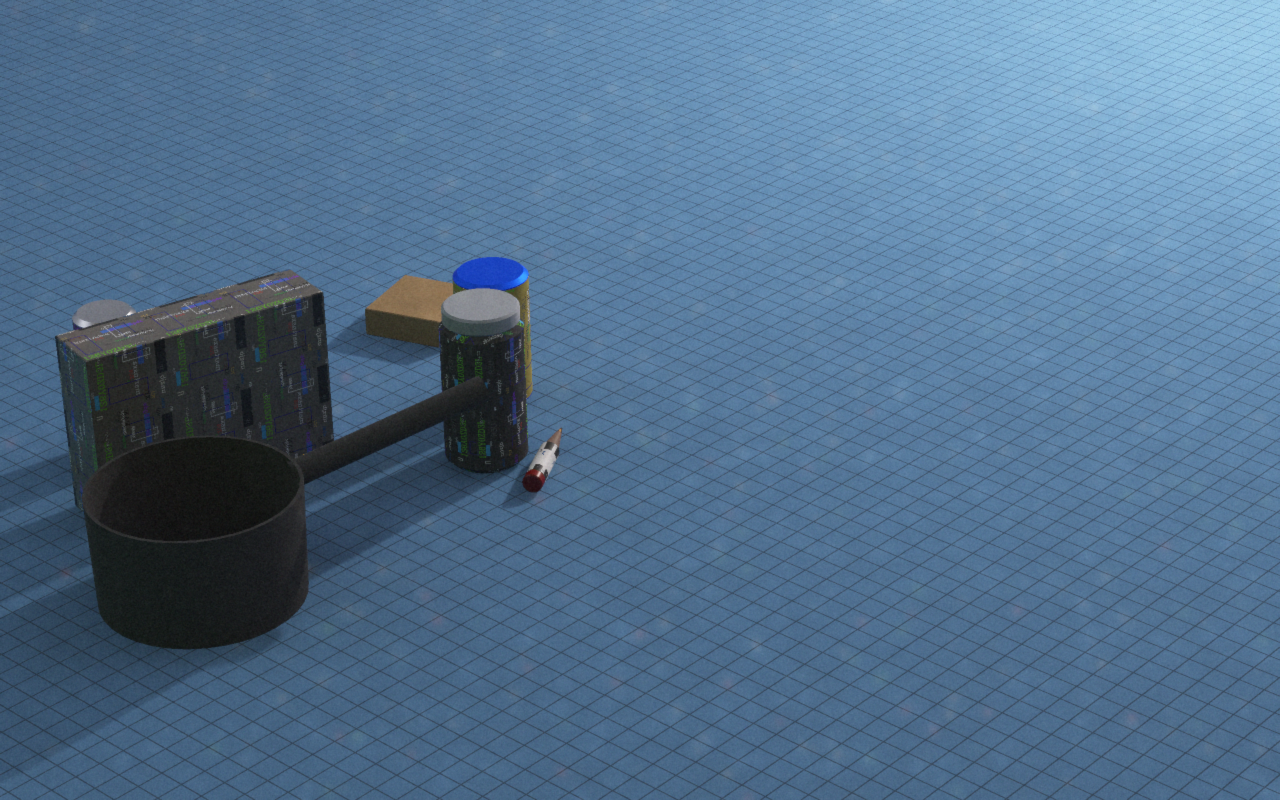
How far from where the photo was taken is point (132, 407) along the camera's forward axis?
229.3cm

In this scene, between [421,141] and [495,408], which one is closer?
[495,408]

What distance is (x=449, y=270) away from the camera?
109.00 inches

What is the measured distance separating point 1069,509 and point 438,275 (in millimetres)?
722

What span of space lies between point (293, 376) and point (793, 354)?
48.4 centimetres

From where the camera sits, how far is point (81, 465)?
232.6cm

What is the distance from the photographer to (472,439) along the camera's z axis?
2.386 meters

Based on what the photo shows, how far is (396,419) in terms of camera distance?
2259 mm

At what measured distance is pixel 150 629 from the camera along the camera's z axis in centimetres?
216.4

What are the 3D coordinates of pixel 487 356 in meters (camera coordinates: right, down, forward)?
(-0.126, -0.036, 2.349)

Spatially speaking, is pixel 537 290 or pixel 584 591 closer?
pixel 584 591

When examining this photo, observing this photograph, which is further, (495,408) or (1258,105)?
(1258,105)

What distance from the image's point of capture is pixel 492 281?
2.457 metres

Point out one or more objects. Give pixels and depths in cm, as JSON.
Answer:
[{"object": "pot", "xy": [214, 503], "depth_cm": 229.5}]

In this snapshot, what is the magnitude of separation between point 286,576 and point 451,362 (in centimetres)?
26.8

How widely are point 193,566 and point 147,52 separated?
4.324 feet

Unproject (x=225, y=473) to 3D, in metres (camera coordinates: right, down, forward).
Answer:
(-0.332, 0.059, 2.282)

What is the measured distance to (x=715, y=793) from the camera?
6.534 ft
